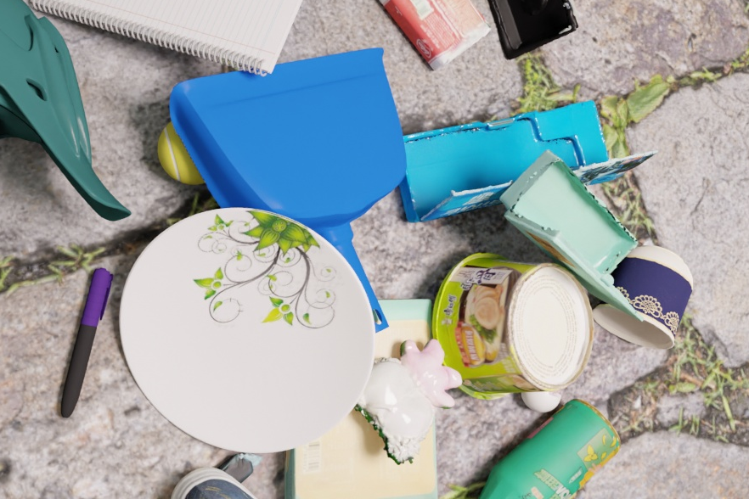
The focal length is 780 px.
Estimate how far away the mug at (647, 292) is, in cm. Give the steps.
Edges: (661, 246), (629, 342)
Real size across the line of sight ≈ 10.8 cm
Size in pixels = √((661 − 629)² + (342 − 246)²) = 101 px
Distance from the camera = focal length × real size / size in pixels = 780 × 10.8 / 101 = 83.4 cm
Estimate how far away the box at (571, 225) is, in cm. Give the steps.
Edges: (510, 186), (642, 319)
Real size across the line of sight ≈ 17.7 cm
Size in pixels = √((642 − 510)² + (319 − 186)²) = 187 px
Distance from the camera = focal length × real size / size in pixels = 780 × 17.7 / 187 = 73.8 cm
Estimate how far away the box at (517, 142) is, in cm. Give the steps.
Edges: (402, 202), (654, 152)
Real size across the line of sight ≈ 26.1 cm
Size in pixels = √((654 − 402)² + (202 − 152)²) = 257 px
Distance from the camera = focal length × real size / size in pixels = 780 × 26.1 / 257 = 79.2 cm
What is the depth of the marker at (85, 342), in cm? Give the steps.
Edges: (104, 268), (65, 417)
Real size across the line of sight ≈ 13.8 cm
Size in pixels = √((104 − 65)² + (417 − 268)²) = 154 px
Distance from the camera = focal length × real size / size in pixels = 780 × 13.8 / 154 = 69.9 cm
